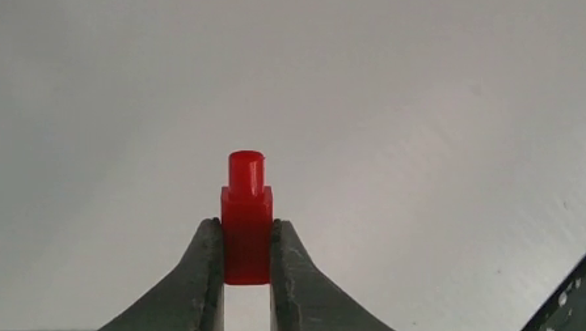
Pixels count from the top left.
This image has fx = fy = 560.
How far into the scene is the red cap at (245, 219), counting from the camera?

Roughly 13.8 centimetres.

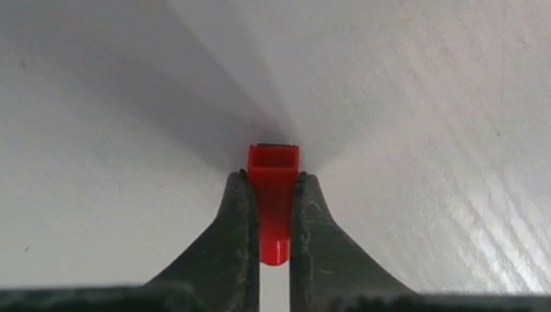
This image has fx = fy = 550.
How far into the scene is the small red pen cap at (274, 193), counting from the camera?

Roughly 12.5 centimetres.

